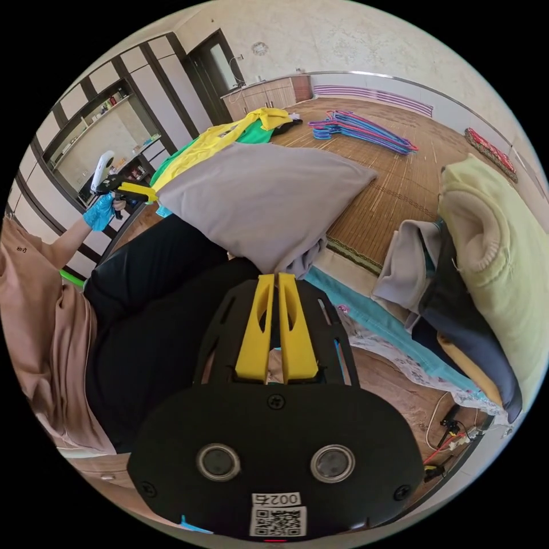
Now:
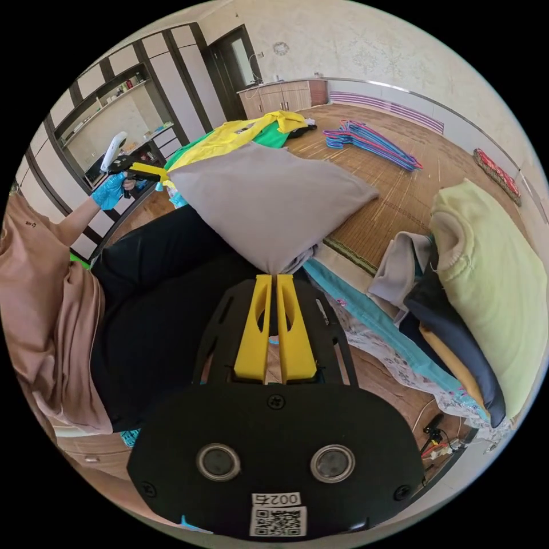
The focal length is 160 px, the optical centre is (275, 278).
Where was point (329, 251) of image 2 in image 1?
[324, 251]
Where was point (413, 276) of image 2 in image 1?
[424, 272]
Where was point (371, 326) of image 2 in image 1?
[379, 331]
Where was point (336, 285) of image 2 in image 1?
[335, 289]
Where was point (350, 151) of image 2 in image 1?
[339, 140]
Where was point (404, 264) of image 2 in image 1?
[413, 258]
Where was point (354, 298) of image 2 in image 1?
[357, 302]
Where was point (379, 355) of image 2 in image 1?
[390, 356]
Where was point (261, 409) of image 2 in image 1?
on the gripper
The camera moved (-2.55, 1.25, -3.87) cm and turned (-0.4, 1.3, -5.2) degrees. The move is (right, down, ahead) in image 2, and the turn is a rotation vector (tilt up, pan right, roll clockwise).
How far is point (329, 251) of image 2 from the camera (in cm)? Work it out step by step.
In image 1: (324, 251)
Lens distortion: small
Corrected for the turn = (324, 251) rotated by (0.4, -1.3, 5.2) degrees = (322, 254)
Parallax in x = 322 − 329 = -7 px, too small to triangulate
Depth by eye ≈ 30.7 cm
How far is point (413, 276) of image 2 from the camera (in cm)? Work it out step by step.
In image 1: (424, 272)
Lens distortion: too large to triangulate
Depth by eye ≈ 21.6 cm
